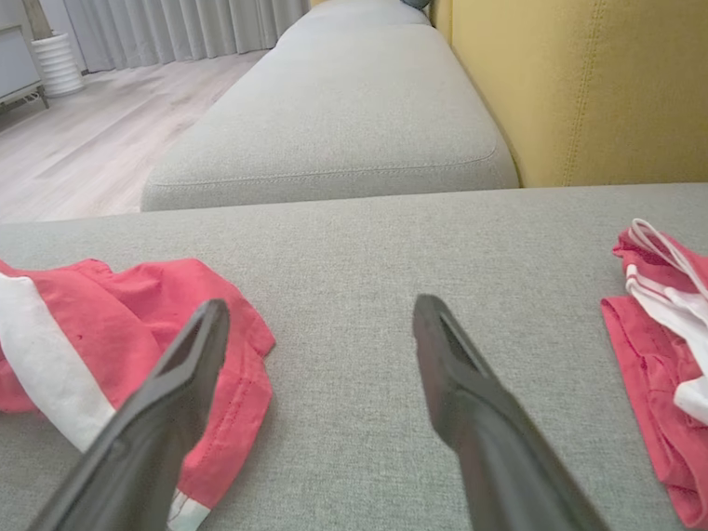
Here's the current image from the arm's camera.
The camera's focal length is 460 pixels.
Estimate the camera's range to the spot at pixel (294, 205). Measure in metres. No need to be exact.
around 0.48 metres
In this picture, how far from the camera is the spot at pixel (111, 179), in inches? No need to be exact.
around 63 inches
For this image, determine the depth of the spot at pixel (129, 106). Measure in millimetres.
around 2494 millimetres
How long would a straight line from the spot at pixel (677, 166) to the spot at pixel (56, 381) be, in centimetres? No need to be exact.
around 62 centimetres
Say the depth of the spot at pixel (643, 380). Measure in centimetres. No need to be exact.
around 23 centimetres
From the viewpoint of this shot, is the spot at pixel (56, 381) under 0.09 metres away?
nope
